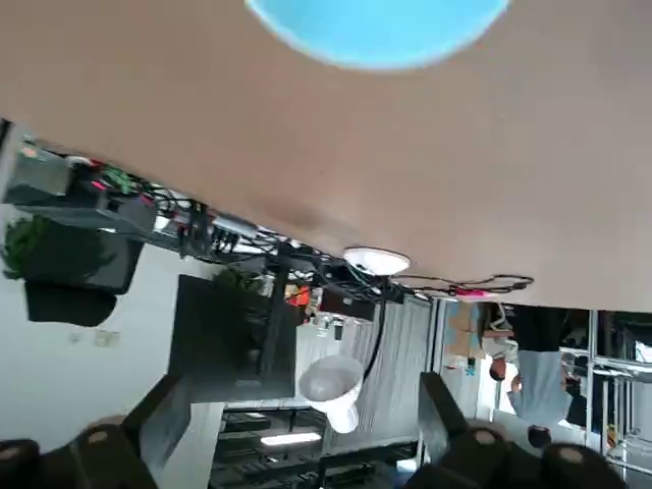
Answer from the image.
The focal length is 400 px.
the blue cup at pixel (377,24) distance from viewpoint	8.7 in
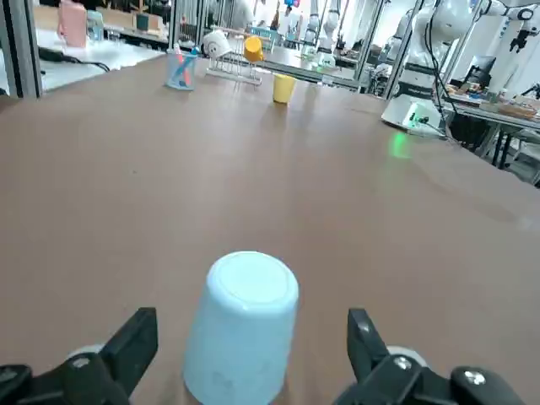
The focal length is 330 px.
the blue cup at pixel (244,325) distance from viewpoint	7.2 in
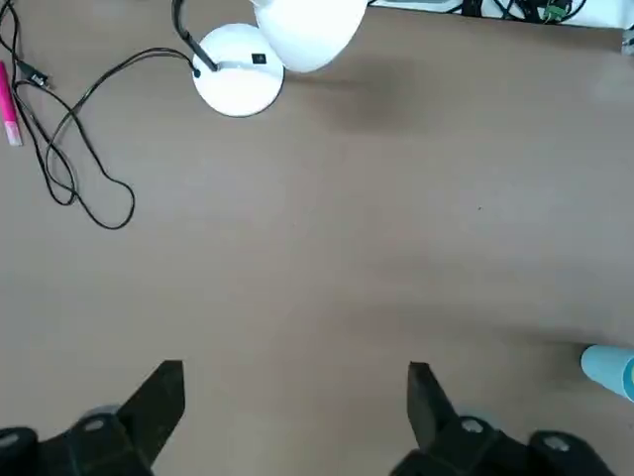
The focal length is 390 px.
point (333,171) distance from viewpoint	24.1 in
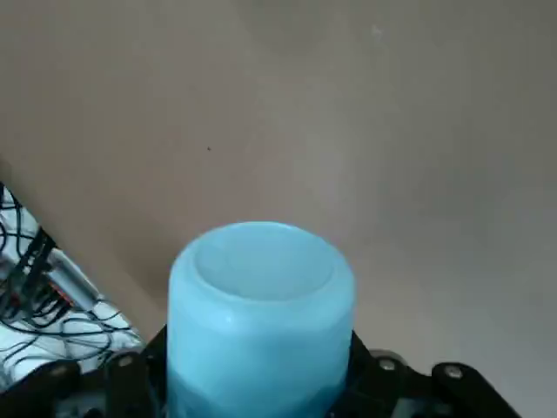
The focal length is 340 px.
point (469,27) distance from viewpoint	12.7 in
